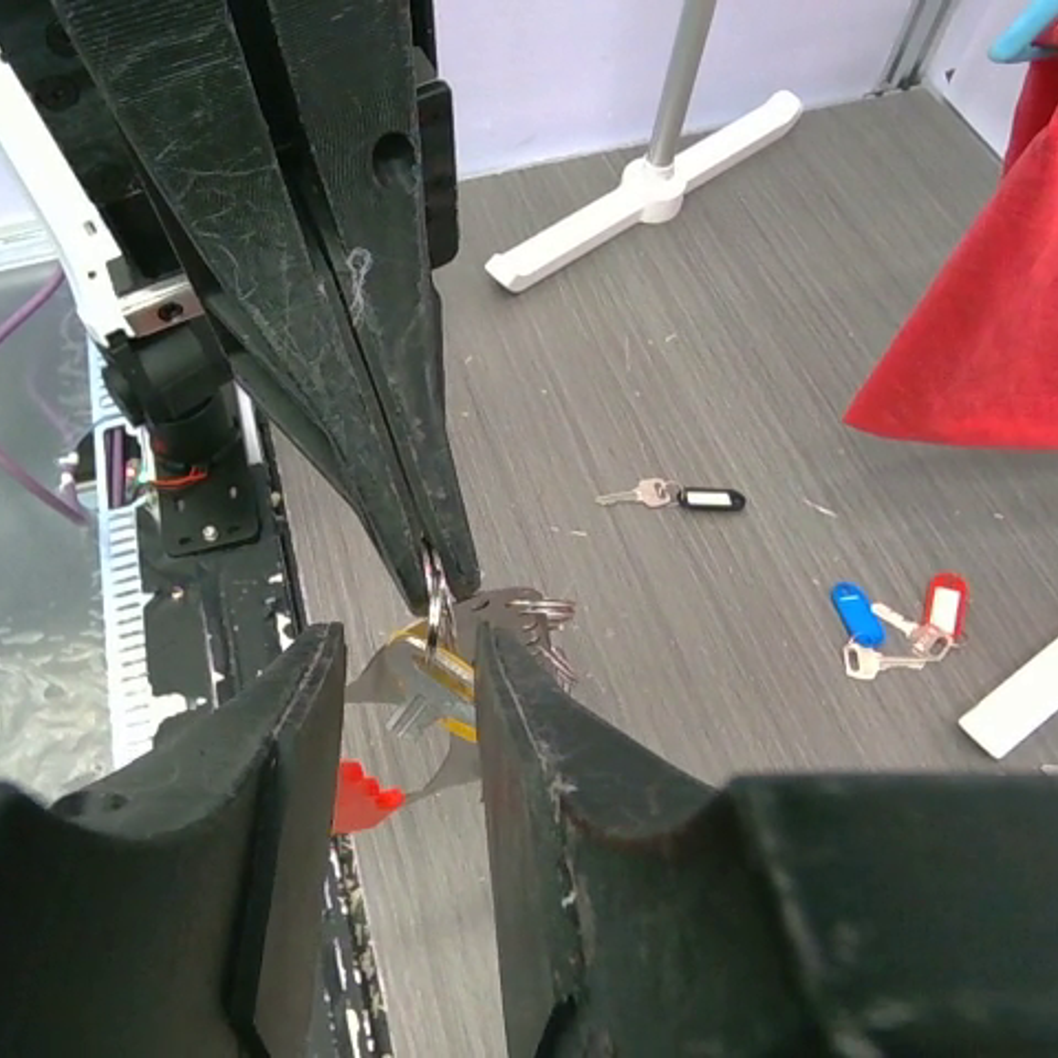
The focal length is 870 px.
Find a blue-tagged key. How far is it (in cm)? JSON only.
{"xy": [865, 629], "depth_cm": 56.0}
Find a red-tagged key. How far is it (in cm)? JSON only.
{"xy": [948, 594], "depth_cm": 56.7}
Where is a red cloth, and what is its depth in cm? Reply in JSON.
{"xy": [1012, 353], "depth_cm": 43.0}
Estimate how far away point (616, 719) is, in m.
0.546
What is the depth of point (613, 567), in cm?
60.1
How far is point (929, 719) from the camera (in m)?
0.534
